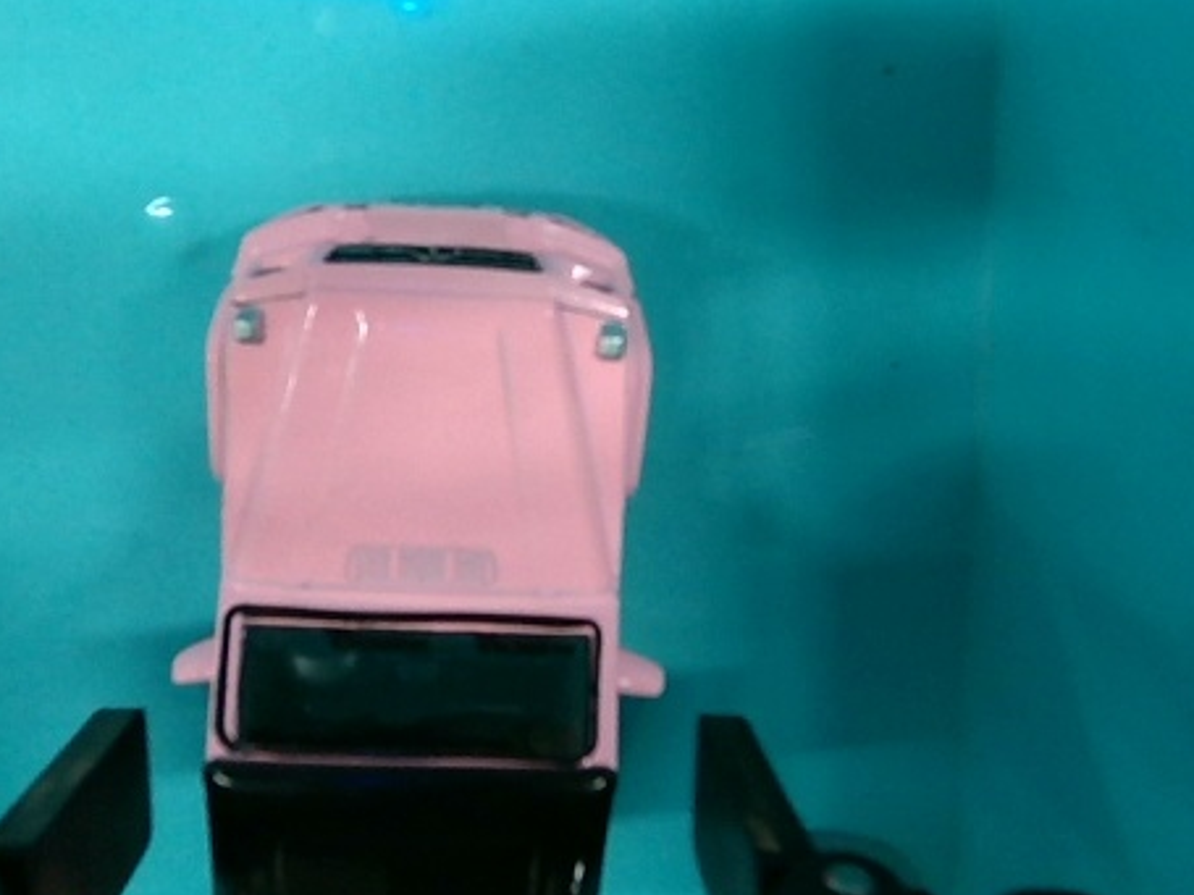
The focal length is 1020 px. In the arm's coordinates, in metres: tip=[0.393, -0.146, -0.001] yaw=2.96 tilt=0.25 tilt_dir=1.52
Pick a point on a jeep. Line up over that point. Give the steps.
Jeep: pixel (415, 534)
Spot straight below the gripper: (430, 740)
Error right in the image: about 0.001 m
Error up in the image: about 0.060 m
Image right, in the arm's axes = (cos(yaw), sin(yaw)) = (cos(2.96), sin(2.96)) = (-0.984, 0.181)
Image up, in the arm's axes = (-sin(yaw), cos(yaw)) = (-0.181, -0.984)
Move = error right * image right + error up * image up = 0.001 * (-0.984, 0.181) + 0.060 * (-0.181, -0.984) = (-0.012, -0.059) m
Goal = tip + move = (0.393, -0.146) + (-0.012, -0.059) = (0.381, -0.205) m
Distance to move = sqrt((-0.012)^2 + (-0.059)^2) = 0.060 m
Lined up already (within 0.02 m)? 0.060 >= 0.02, so no
